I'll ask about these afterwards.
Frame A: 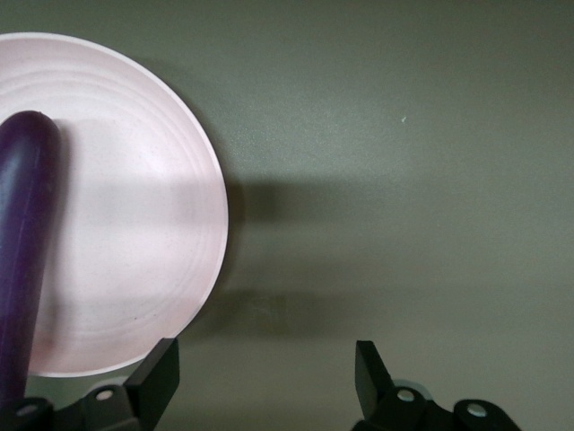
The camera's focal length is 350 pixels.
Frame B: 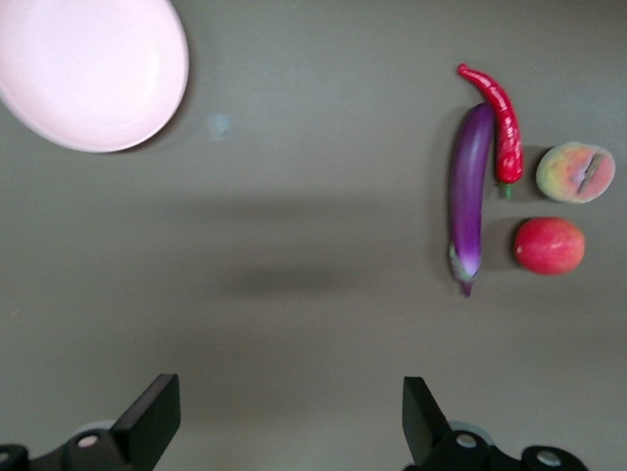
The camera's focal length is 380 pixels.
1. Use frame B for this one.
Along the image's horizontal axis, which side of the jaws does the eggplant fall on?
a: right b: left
a: right
